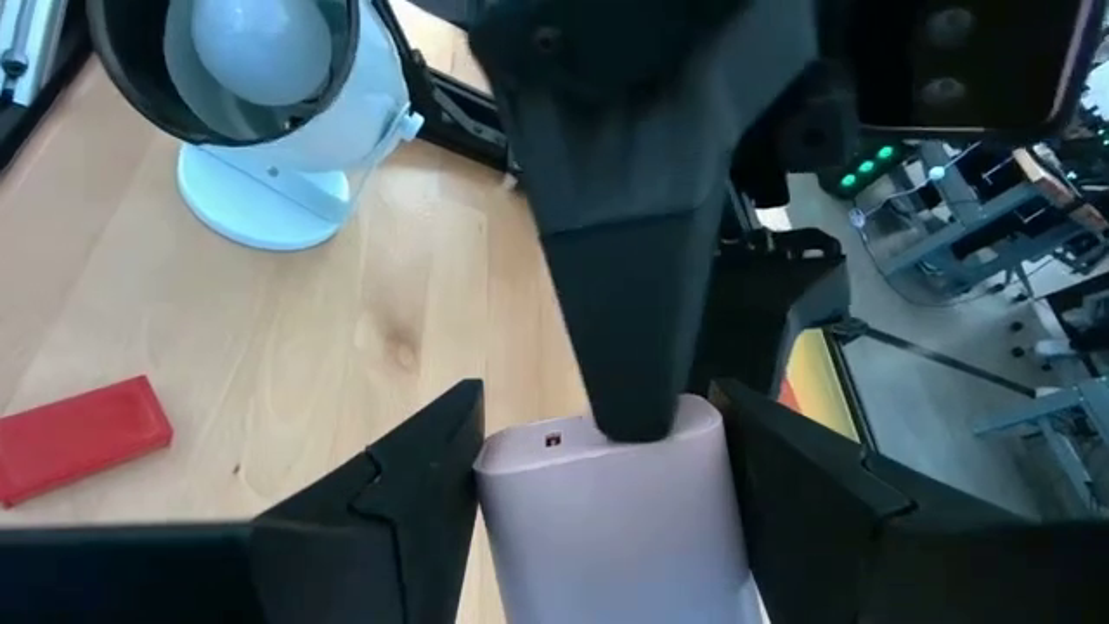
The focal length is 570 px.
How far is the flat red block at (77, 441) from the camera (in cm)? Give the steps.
Physical span ≈ 3.6 cm
Opposite edges: (62, 400), (90, 475)
Span in the image = sqrt((90 - 62)^2 + (475 - 400)^2) = 80 px
Depth = focal length * physical span / span in the image = 570 * 3.6 / 80 = 25.6 cm
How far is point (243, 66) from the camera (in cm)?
24.8
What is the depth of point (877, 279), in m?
3.06
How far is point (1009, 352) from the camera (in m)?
3.55
